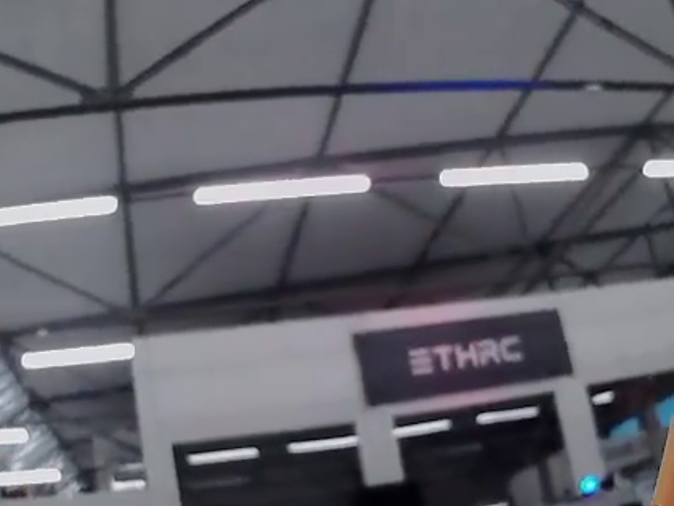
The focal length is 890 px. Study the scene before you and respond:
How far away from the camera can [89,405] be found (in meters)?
6.412

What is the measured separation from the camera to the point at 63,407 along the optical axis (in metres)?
6.401

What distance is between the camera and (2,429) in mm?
6230

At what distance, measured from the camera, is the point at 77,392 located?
6.451 meters
